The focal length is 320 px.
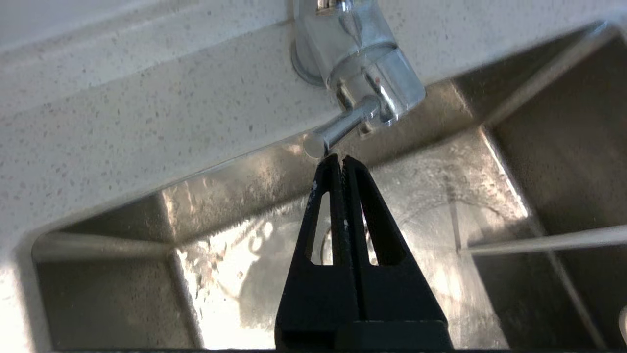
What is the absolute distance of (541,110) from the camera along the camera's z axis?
0.37 m

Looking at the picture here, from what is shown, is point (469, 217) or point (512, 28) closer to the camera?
point (512, 28)

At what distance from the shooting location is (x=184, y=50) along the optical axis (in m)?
0.24

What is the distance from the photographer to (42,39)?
7.79 inches

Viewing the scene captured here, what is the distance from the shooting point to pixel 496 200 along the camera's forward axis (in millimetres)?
449

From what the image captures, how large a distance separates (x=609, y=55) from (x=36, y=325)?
507 mm

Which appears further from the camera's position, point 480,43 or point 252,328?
point 252,328

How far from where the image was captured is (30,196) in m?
0.22

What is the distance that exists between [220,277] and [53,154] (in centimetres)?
25.5

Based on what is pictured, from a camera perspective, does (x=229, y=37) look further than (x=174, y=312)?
No

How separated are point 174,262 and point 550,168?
49.3 centimetres

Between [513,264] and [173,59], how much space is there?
47.1cm

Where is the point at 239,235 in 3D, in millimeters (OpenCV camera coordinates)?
(-101, 73, 431)

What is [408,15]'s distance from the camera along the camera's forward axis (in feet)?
0.86

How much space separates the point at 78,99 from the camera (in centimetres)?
23.4

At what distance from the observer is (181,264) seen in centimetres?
42.5

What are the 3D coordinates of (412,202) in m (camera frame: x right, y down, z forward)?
(0.135, 0.030, 0.443)
